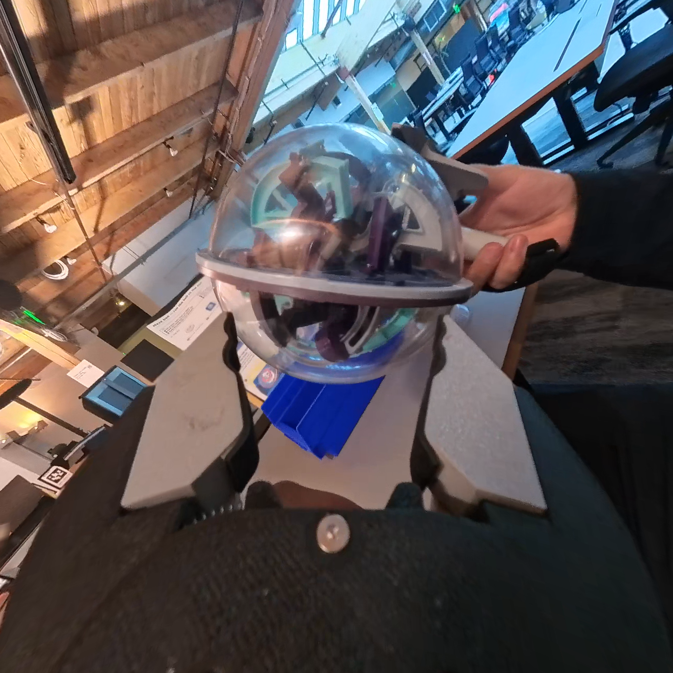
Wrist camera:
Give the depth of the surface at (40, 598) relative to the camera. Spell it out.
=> five centimetres
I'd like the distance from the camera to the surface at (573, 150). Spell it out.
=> two hundred fourteen centimetres
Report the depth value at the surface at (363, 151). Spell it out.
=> thirteen centimetres
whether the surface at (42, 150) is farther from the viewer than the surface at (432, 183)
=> yes
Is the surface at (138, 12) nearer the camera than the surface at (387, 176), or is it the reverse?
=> the surface at (387, 176)
